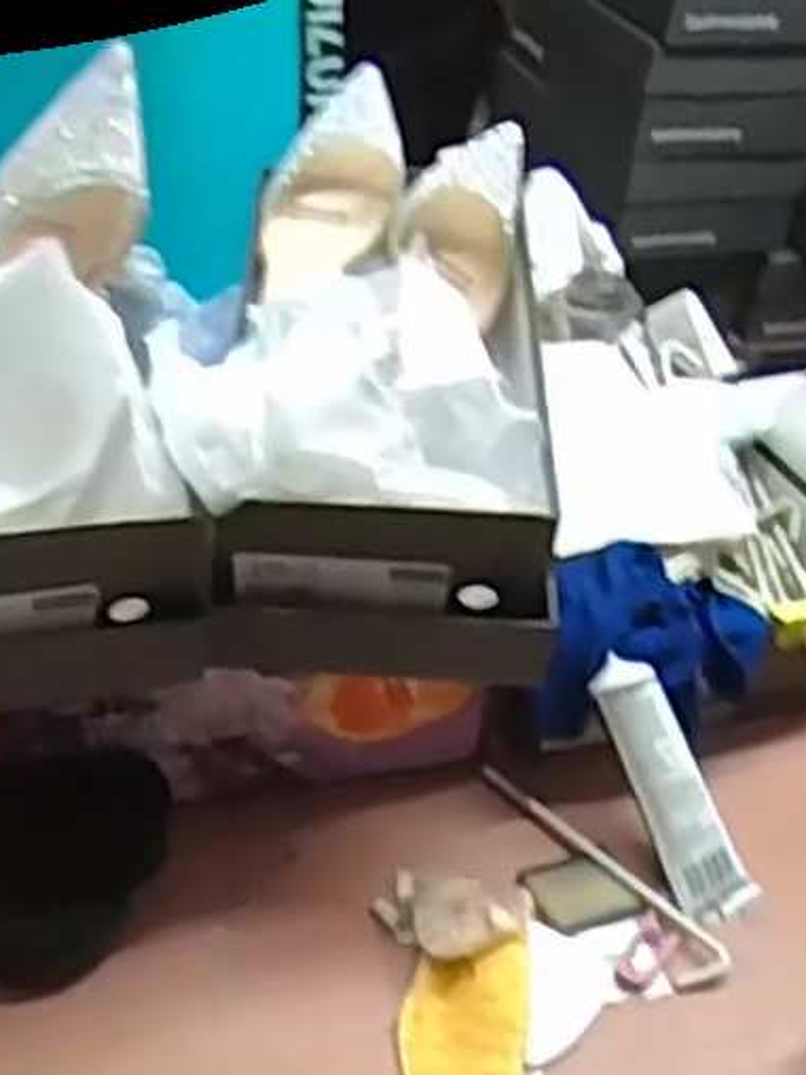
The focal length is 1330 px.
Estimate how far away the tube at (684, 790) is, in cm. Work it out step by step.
Endpoints: (607, 658), (730, 917)
True size ≈ 15.7 cm
Size in the image = √((730 - 607)² + (917 - 658)²) = 287 px
Distance = focal length × true size / size in the image = 1330 × 15.7 / 287 = 72.8 cm
